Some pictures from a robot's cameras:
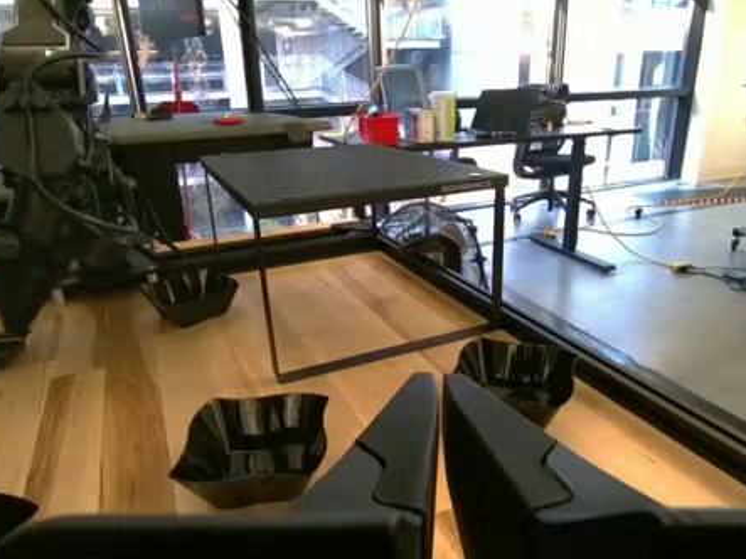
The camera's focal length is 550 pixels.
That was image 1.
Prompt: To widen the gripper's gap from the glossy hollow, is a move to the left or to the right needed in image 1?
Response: Right

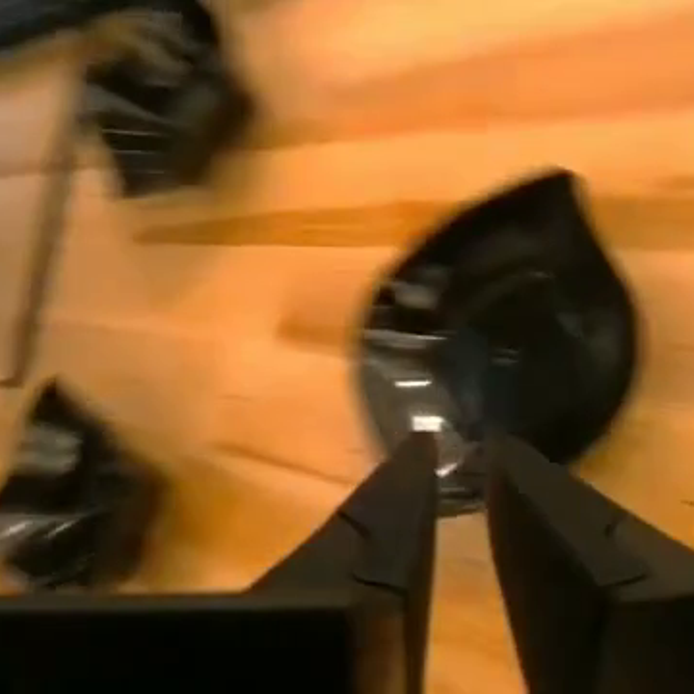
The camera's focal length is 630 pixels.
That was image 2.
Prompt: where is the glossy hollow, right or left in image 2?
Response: Right

